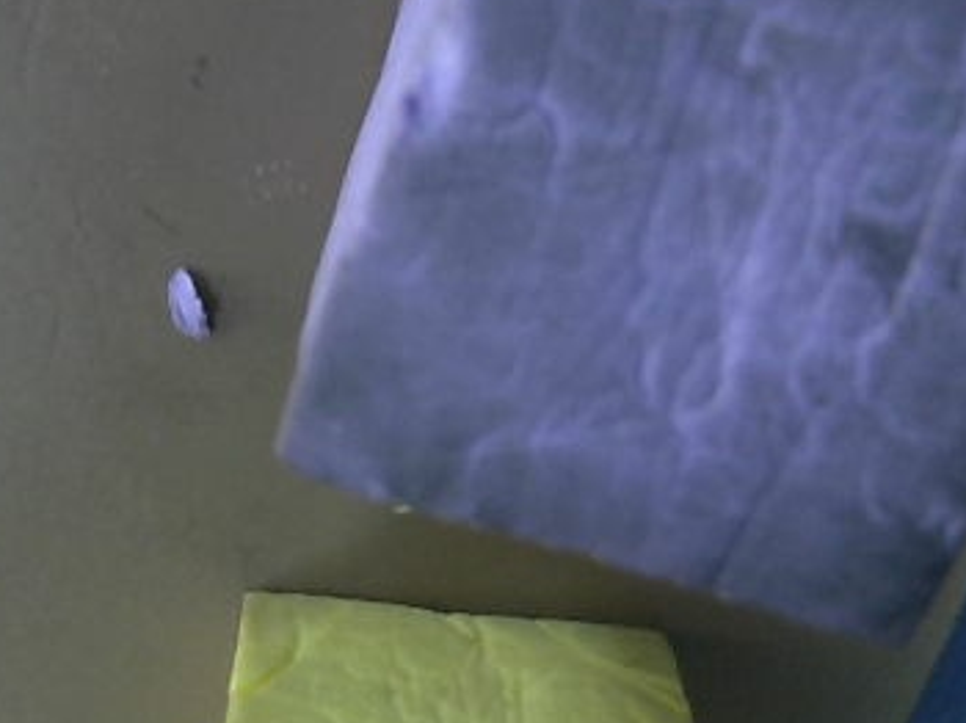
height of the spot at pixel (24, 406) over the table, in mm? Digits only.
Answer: 0
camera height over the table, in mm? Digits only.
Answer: 159
